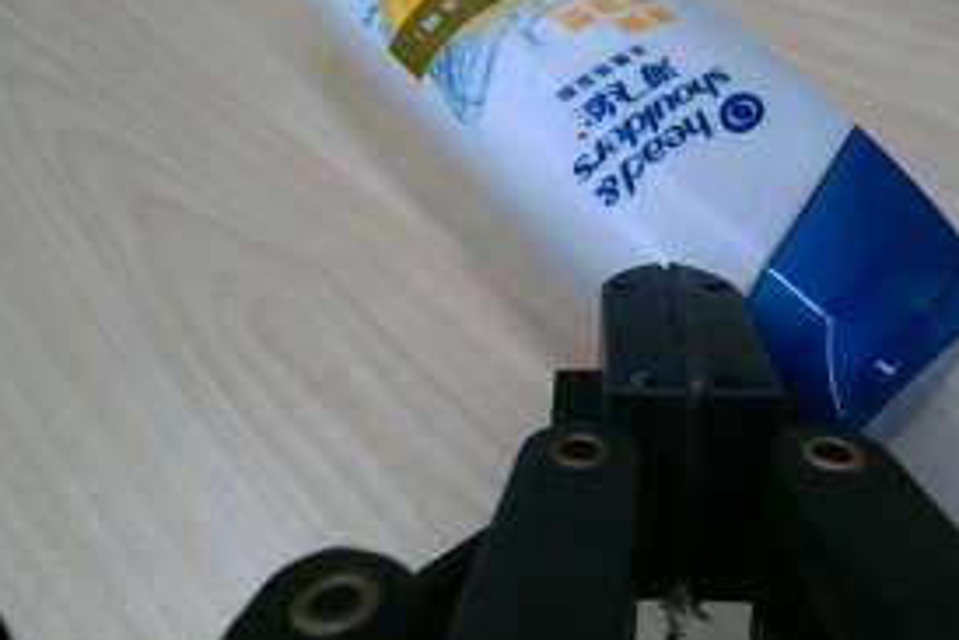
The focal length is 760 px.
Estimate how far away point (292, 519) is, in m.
0.139
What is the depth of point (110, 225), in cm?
18.6
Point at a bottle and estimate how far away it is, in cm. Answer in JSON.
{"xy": [652, 141], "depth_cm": 12.5}
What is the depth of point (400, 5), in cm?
14.9
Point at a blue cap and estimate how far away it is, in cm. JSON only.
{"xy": [869, 295], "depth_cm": 8.9}
